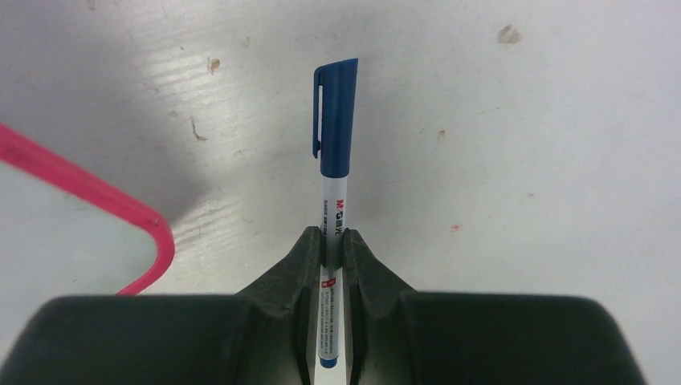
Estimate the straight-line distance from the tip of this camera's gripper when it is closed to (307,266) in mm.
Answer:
53

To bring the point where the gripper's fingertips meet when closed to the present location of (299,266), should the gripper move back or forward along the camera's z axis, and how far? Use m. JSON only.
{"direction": "back", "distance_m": 0.053}

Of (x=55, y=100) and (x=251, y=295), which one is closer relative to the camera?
(x=251, y=295)

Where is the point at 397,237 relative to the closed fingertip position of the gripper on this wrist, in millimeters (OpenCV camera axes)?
(35, 5, 34)

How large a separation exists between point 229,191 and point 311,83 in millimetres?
60

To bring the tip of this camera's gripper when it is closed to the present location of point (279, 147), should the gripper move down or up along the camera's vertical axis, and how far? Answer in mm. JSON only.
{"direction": "up", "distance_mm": 38}

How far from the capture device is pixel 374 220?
177mm

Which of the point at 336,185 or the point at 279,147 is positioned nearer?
the point at 336,185

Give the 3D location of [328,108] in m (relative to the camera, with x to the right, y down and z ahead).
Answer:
(-0.003, -0.028, 0.117)

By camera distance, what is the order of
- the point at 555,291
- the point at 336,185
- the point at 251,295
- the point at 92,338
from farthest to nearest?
the point at 555,291 → the point at 336,185 → the point at 251,295 → the point at 92,338

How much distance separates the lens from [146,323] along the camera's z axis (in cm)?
3.1

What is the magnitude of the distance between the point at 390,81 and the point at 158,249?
11.6 cm

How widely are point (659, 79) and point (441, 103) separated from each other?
0.13m

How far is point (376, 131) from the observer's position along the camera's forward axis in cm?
16.1

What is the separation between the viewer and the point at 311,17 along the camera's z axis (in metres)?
0.14

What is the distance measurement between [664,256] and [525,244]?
0.378 ft

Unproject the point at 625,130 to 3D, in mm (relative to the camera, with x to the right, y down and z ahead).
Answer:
(160, -34, 191)

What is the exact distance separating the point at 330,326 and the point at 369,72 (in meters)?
0.11

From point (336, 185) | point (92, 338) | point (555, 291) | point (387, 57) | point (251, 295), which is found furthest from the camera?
point (555, 291)

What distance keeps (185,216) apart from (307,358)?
0.342ft

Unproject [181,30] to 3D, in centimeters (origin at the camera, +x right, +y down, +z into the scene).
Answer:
(-6.0, -6.2, 13.2)

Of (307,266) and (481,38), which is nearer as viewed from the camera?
(307,266)

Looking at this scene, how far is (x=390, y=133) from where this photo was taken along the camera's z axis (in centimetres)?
16.3

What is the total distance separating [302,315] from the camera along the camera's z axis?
6.9 centimetres

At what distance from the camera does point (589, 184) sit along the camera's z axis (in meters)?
0.20

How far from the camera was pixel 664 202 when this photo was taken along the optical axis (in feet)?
0.71

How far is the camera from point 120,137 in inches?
5.51
